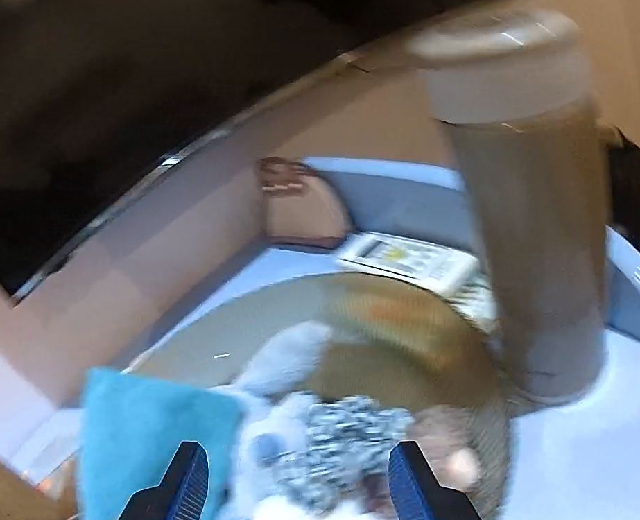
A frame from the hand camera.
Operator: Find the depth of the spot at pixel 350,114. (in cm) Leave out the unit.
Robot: 61
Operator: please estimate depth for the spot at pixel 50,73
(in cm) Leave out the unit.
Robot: 31
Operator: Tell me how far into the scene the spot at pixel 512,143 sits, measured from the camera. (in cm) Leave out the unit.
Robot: 14
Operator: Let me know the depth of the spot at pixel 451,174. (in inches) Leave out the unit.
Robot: 13
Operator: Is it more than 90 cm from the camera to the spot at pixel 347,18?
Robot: Nope.
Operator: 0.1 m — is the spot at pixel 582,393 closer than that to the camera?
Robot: Nope.
